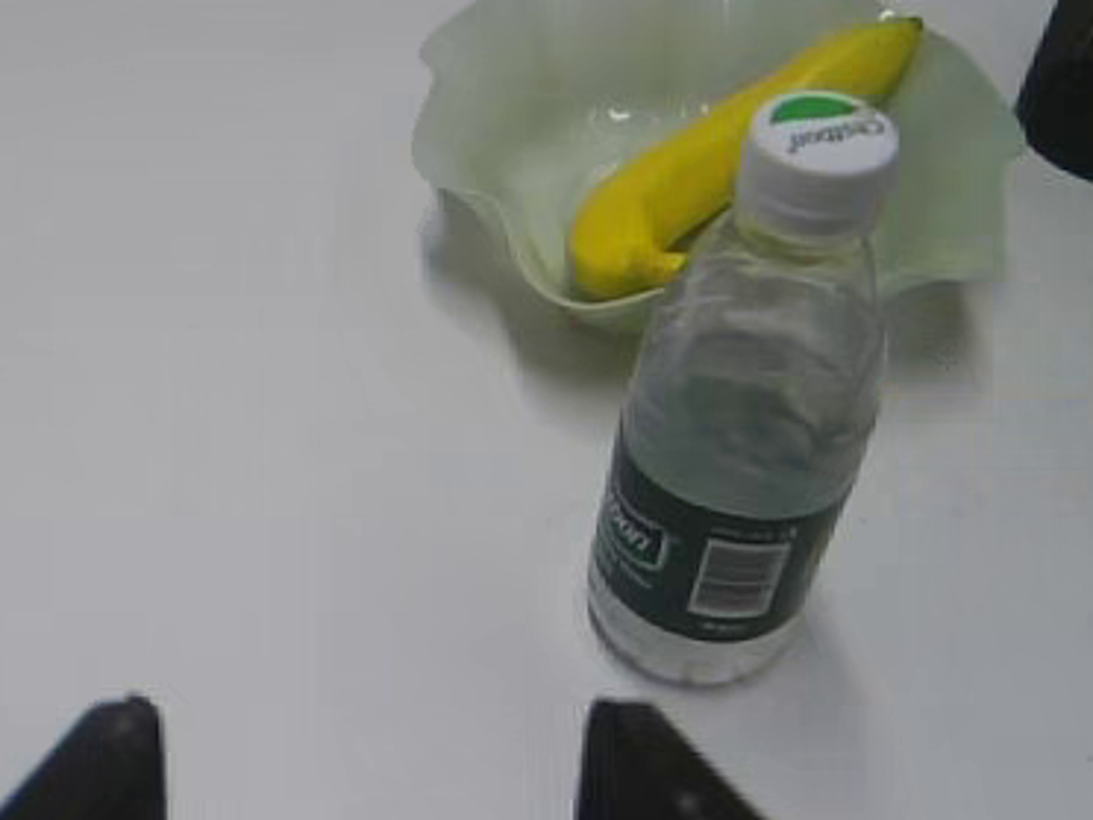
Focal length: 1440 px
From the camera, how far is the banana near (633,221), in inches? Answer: 18.8
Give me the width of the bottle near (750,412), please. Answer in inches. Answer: 2.1
